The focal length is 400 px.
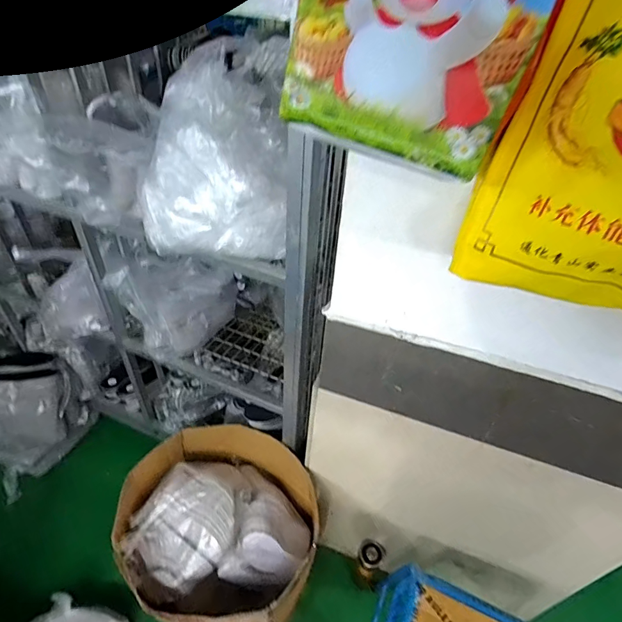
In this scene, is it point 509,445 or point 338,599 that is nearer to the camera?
point 509,445

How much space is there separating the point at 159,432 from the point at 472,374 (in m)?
1.089

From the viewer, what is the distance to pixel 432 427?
0.759 meters

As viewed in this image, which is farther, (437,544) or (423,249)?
(437,544)

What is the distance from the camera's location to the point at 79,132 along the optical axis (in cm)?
73.8

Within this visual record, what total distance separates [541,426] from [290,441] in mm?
591

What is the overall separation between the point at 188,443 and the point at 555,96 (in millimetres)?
1082

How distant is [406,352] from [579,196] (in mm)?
387

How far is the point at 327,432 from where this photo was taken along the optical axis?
0.900 metres

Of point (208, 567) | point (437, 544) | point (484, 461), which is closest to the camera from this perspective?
point (484, 461)

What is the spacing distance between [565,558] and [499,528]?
0.141 metres

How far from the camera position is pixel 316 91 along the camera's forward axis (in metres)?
0.341

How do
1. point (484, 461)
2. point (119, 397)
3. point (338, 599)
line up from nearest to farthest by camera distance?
point (484, 461) < point (338, 599) < point (119, 397)

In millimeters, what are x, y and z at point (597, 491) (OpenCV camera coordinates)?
(511, 323, 708)

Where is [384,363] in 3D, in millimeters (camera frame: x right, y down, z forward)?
(131, 93, 711)

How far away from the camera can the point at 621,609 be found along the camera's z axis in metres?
1.123

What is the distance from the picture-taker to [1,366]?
1.288 metres

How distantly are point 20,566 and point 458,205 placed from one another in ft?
5.414

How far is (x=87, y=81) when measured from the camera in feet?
2.561

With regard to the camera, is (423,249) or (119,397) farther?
(119,397)

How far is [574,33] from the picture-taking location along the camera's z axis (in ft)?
1.054

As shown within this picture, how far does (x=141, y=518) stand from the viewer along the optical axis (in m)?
0.954

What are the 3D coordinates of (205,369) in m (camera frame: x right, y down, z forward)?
(-0.276, 0.154, 1.041)
